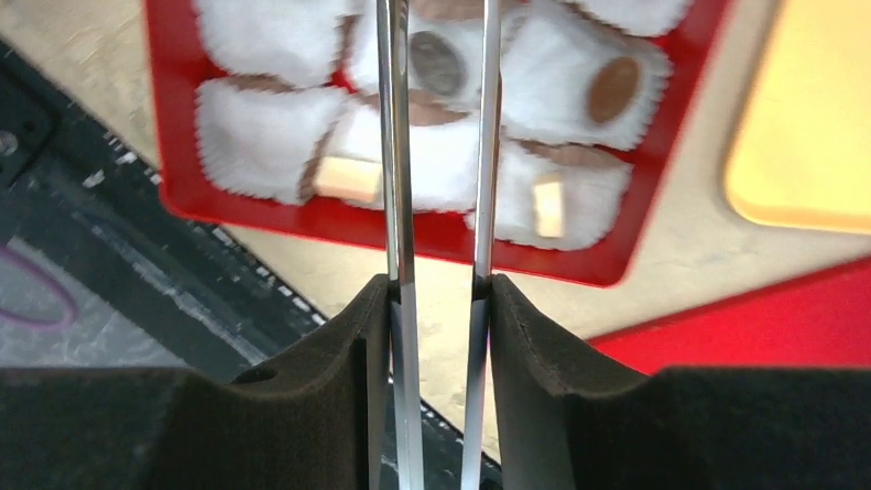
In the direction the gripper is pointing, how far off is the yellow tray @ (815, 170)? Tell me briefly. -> 12.3 cm from the fingertips.
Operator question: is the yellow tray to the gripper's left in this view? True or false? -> False.
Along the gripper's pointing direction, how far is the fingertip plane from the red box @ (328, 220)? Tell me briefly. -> About 9.6 cm.
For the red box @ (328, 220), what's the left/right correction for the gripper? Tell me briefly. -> 6.6 cm left, approximately.
